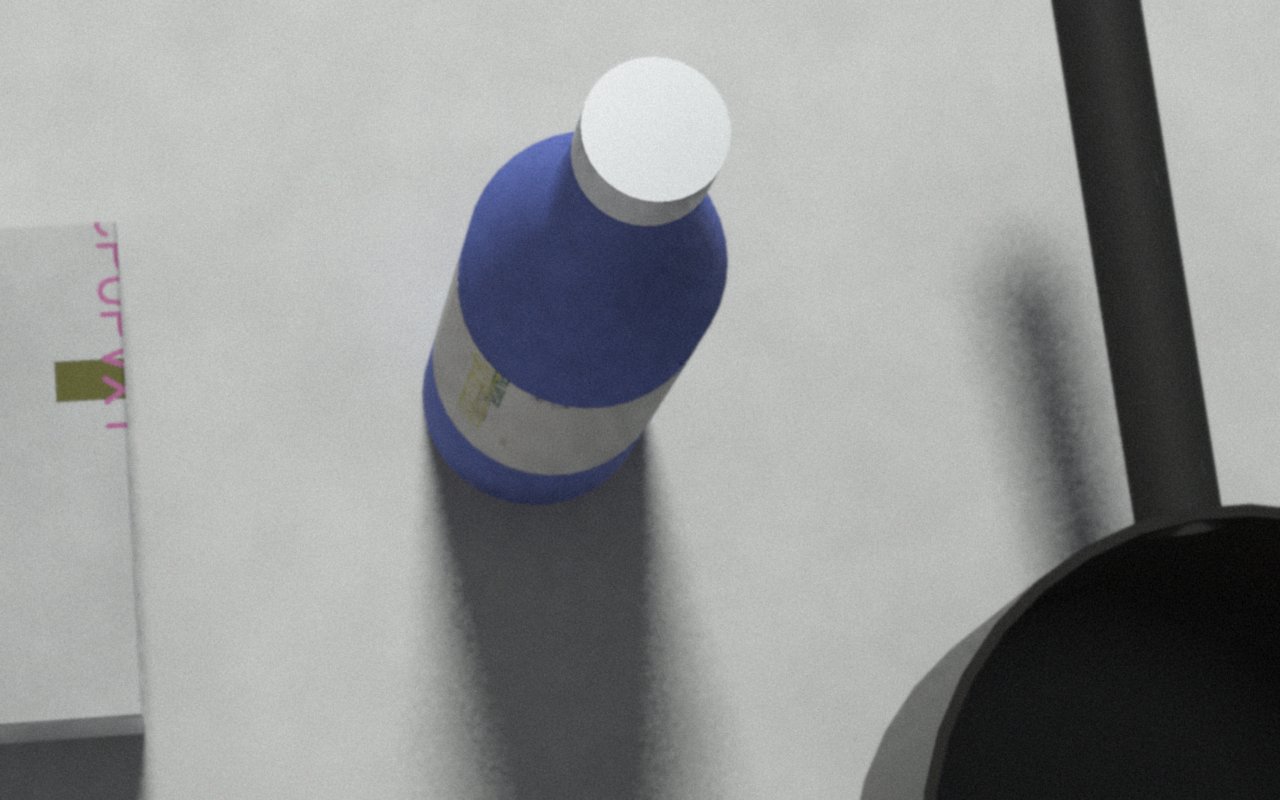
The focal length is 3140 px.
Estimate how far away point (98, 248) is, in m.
0.803
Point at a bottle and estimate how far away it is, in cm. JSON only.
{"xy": [582, 289], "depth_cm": 67.5}
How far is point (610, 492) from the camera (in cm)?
84.1
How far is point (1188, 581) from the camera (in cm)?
83.9
